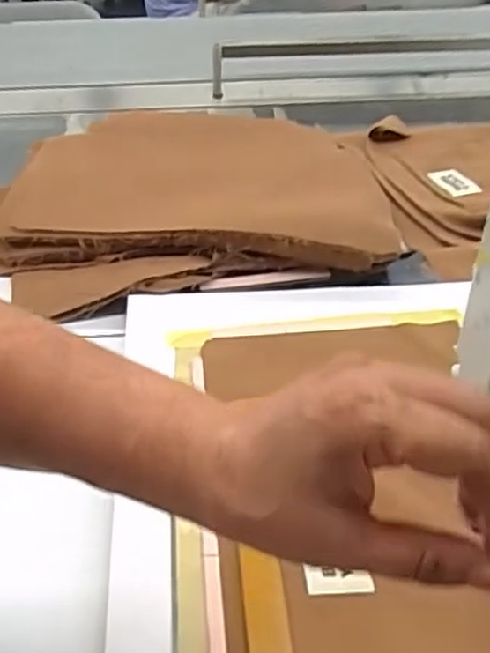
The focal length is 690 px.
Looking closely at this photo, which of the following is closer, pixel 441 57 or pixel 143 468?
pixel 143 468

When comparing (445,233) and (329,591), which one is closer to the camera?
(329,591)

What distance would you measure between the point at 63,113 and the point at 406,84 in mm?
605

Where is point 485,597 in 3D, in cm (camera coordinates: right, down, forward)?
(14.5, 16.1, 47.0)

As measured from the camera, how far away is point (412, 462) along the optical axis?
0.258 m

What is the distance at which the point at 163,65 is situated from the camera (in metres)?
1.164

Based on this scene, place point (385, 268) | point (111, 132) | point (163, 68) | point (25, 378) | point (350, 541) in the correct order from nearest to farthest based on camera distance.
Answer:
1. point (350, 541)
2. point (25, 378)
3. point (385, 268)
4. point (111, 132)
5. point (163, 68)

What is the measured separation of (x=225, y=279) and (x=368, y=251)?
145mm

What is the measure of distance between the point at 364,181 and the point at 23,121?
61.6 cm

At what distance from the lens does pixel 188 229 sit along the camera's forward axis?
0.692 m

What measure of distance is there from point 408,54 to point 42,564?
3.386 ft

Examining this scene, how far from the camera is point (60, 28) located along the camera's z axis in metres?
1.350

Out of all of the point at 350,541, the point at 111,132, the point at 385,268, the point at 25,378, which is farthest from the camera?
the point at 111,132

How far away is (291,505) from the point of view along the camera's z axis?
0.882 feet

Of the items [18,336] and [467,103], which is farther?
[467,103]

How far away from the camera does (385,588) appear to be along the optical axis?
0.473m

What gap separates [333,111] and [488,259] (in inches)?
35.56

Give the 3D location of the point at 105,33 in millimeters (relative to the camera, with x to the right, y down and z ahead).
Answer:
(-289, -609, 1334)

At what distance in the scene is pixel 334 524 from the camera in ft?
0.879

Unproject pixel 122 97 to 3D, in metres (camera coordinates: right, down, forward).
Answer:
(-0.216, -0.408, 1.163)

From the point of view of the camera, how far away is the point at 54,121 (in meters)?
1.099

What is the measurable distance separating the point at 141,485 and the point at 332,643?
8.12 inches

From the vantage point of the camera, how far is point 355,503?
0.902ft
